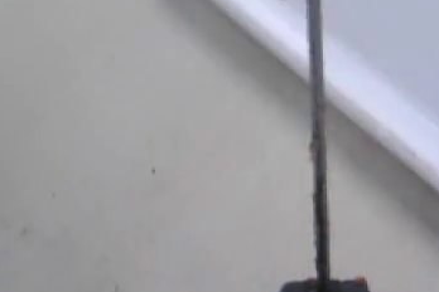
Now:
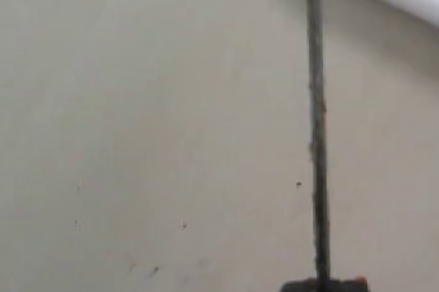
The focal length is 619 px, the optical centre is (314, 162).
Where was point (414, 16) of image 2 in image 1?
[264, 40]
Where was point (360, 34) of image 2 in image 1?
[220, 47]
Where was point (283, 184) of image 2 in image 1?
[143, 169]
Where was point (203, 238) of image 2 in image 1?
[71, 208]
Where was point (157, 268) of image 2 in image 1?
[27, 230]
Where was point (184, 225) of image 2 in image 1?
[55, 195]
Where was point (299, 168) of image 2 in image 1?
[158, 156]
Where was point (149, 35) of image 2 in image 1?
[36, 14]
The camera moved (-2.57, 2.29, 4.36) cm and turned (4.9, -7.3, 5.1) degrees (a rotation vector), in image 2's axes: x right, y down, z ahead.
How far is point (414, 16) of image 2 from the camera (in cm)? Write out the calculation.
In image 1: (264, 40)
Lens distortion: small
With the camera's turn undone = (264, 40) rotated by (-4.9, 7.3, -5.1) degrees = (335, 96)
Shift in y = 96 - 16 = 80 px
Pixels from centre = 96 - 162 = -66 px
Depth = (focal length * move down - pixels from centre * move ahead) / shift = (619 * 2.29 - (-66) * 4.36) / 80 = (1417.51 - (-287.76)) / 80 = 1705.27 / 80 = 21.3 cm
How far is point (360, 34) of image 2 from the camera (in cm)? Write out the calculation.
In image 1: (220, 47)
Lens distortion: small
With the camera's turn undone = (220, 47) rotated by (-4.9, 7.3, -5.1) degrees = (293, 107)
Shift in y = 107 - 34 = 73 px
Pixels from centre = 107 - 162 = -55 px
Depth = (focal length * move down - pixels from centre * move ahead) / shift = (619 * 2.29 - (-55) * 4.36) / 73 = (1417.51 - (-239.8)) / 73 = 1657.31 / 73 = 22.7 cm
